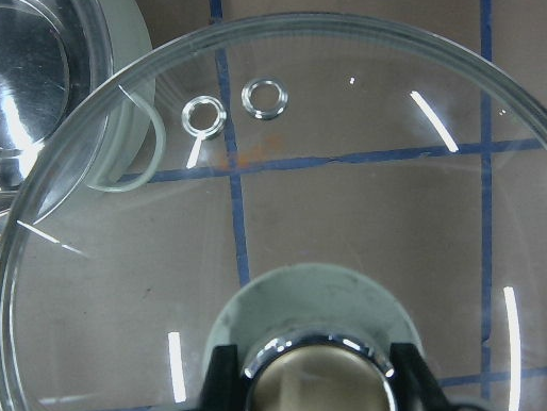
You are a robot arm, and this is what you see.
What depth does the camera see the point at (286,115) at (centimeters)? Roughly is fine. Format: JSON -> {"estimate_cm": 42}
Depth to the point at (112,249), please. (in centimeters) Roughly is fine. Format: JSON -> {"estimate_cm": 41}
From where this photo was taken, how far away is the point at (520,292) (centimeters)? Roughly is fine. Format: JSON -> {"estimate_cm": 48}
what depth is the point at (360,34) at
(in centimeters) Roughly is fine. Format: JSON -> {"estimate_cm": 19}
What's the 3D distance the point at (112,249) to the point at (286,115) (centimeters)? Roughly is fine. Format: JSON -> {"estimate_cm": 18}
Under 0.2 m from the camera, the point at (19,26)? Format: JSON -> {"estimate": false}
